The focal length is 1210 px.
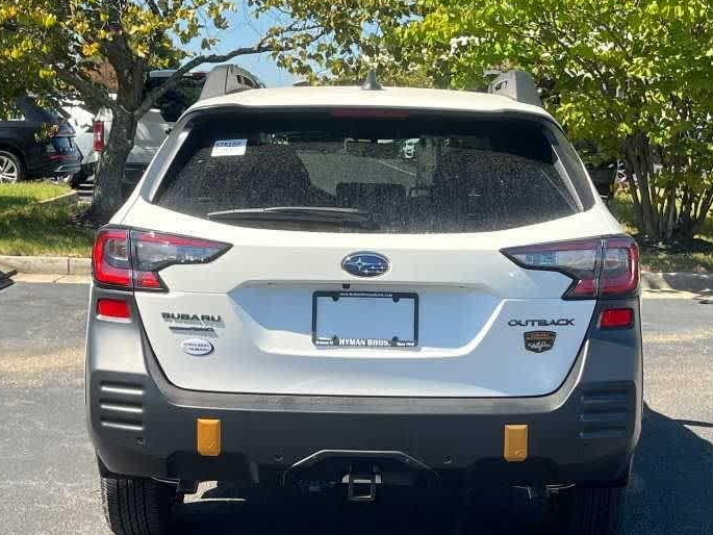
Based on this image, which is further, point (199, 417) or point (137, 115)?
point (137, 115)

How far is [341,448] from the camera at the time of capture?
3.78m

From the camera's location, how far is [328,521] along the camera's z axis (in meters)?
4.92

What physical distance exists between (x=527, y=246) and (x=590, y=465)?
746mm

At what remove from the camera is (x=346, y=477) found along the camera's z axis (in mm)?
3941

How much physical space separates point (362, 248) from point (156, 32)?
33.0 feet

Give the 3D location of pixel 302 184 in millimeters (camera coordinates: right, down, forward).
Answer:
(-178, -272, 3998)

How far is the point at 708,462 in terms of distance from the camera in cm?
590

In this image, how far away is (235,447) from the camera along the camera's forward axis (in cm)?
379

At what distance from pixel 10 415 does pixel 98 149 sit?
1102 centimetres

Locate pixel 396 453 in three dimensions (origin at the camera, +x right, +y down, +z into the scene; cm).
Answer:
(12, 58, 378)

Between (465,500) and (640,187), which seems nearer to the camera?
(465,500)

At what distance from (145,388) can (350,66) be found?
35.3ft

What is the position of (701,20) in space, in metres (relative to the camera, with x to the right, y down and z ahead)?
(3.65, -2.62, 12.81)

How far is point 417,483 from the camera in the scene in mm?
3931

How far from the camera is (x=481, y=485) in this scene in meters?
3.93

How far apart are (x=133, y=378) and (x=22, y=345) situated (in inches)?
198

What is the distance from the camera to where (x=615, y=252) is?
12.8 feet

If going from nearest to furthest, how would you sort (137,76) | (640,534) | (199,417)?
(199,417) < (640,534) < (137,76)

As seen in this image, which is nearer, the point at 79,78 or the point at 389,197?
the point at 389,197

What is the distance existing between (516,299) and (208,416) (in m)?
1.03

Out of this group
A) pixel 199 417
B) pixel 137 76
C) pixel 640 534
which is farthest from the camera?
pixel 137 76

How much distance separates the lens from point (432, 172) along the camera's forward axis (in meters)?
4.05
